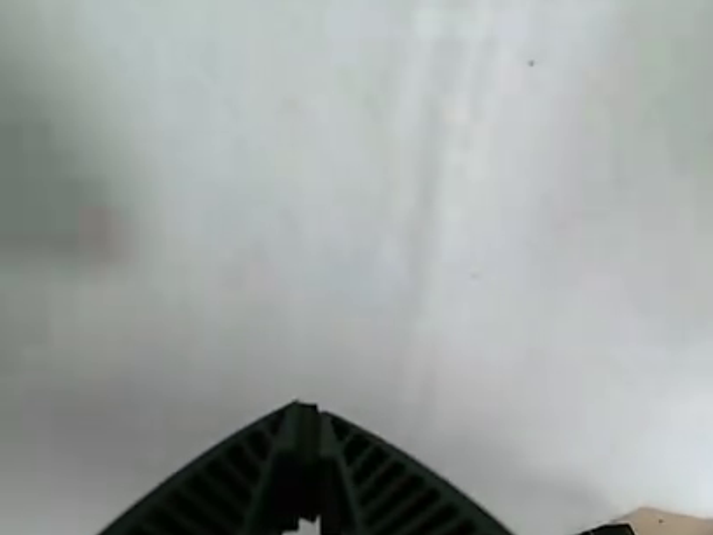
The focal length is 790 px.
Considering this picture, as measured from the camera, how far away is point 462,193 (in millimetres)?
147

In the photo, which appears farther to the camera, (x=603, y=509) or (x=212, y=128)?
(x=603, y=509)

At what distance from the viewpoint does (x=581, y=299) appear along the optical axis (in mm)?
164

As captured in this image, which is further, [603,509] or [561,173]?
[603,509]

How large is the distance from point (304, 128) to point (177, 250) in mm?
32

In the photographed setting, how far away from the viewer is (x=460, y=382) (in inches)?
6.71

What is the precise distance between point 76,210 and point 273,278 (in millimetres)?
37

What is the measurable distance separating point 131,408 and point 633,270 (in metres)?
0.107

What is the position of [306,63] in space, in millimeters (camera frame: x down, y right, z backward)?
(-33, -8, -130)

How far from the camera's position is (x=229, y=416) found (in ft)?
0.541

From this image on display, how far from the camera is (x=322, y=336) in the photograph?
0.519 ft

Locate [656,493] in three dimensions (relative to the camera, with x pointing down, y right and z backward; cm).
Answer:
(5.8, 7.7, -20.0)

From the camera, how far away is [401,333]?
161mm

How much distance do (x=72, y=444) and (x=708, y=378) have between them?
142 mm

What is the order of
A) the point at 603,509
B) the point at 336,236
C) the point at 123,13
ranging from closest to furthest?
the point at 123,13
the point at 336,236
the point at 603,509

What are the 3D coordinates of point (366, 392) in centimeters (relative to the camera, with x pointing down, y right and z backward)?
(2.7, 0.2, -16.8)

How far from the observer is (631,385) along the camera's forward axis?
0.179 metres

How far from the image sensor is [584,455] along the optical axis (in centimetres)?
18.9

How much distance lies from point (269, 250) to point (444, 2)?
0.171 feet

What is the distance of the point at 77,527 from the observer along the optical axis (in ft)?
0.571

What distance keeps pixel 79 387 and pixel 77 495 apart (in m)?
0.030

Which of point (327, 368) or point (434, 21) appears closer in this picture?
point (434, 21)

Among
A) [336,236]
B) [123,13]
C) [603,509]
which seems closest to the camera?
[123,13]
